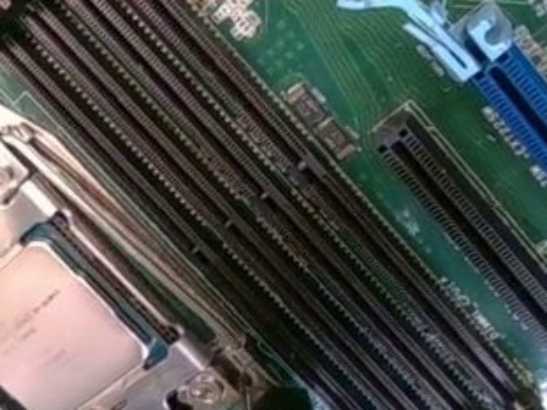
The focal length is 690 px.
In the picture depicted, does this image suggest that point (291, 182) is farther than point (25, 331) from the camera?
No

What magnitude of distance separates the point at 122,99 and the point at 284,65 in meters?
0.033

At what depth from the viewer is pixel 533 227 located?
5.57 inches

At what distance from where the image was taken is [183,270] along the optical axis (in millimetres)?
157

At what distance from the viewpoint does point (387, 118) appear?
0.137 m

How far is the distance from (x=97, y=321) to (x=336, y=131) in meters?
0.072

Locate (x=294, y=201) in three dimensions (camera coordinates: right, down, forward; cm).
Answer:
(0.4, -0.1, 14.4)

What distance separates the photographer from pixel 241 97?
137 mm

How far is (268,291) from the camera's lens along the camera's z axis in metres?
0.153

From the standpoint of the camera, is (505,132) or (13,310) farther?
(13,310)

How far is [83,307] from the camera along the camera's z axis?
159mm

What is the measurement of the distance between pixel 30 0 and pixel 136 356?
0.083 metres

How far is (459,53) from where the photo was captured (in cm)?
11.5

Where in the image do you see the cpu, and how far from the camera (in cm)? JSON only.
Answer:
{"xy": [44, 328], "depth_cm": 16.3}

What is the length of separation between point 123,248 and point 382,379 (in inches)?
2.56

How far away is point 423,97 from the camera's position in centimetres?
13.5

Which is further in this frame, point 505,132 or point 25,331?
point 25,331

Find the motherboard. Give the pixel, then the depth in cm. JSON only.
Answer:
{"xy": [488, 20], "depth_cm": 11.4}

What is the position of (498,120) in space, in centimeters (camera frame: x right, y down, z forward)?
(4.2, -1.6, 13.4)
